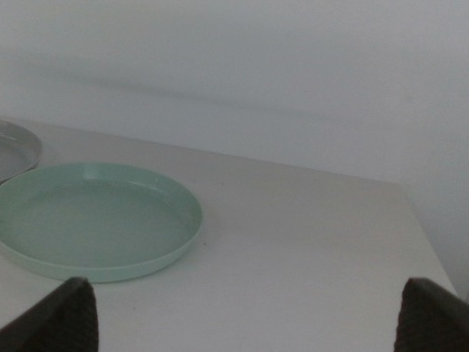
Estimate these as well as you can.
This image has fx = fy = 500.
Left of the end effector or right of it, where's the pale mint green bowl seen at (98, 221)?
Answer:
It's left for the pale mint green bowl.
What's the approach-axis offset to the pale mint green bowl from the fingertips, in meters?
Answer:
It's 0.311 m.
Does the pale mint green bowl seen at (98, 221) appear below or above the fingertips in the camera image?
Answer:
In the camera image, the pale mint green bowl seen at (98, 221) is above the fingertips.
